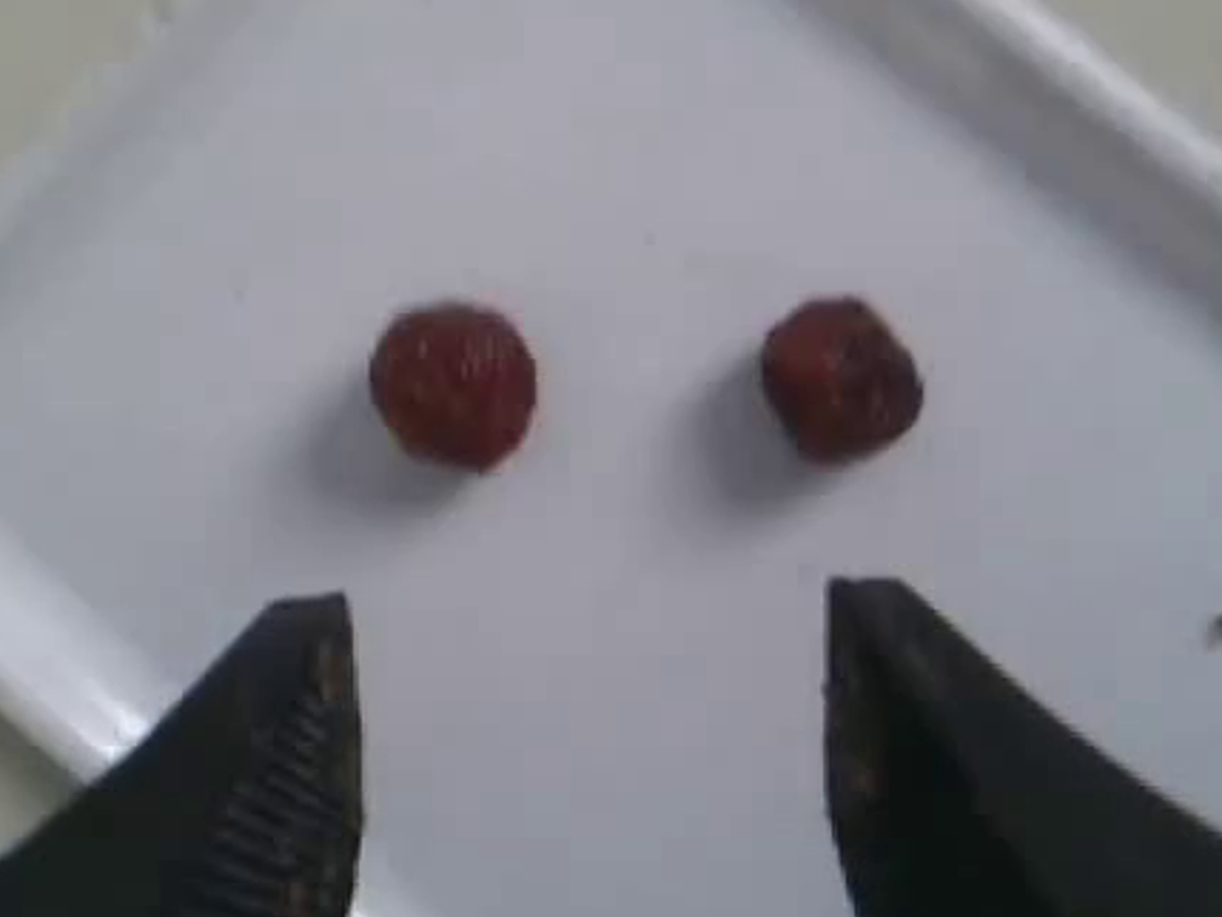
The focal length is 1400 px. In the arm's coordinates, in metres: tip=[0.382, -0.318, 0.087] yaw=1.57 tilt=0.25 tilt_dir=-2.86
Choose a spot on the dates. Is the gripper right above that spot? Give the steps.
Dates: at (457, 385)
Going straight down, the gripper lands at: (623, 436)
Error right in the picture ~ -0.025 m
Error up in the picture ~ 0.011 m
Picture right, in the arm's axes = (cos(yaw), sin(yaw)) = (cos(1.57), sin(1.57)) = (0.001, 1.000)
Picture up, in the arm's axes = (-sin(yaw), cos(yaw)) = (-1.000, 0.001)
Move = error right * picture right + error up * picture up = -0.025 * (0.001, 1.000) + 0.011 * (-1.000, 0.001) = (-0.011, -0.025) m
Goal = tip + move = (0.382, -0.318) + (-0.011, -0.025) = (0.371, -0.343) m
Distance to move = sqrt((-0.011)**2 + (-0.025)**2) = 0.027 m
Lined up (within 0.02 m)? 0.027 >= 0.02, so no
